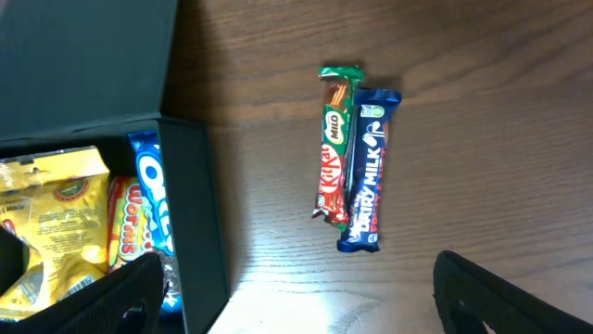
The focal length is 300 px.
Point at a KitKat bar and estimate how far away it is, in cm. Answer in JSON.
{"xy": [343, 78], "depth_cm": 25.6}
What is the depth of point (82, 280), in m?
0.267
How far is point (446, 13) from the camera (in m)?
0.258
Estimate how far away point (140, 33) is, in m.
0.252
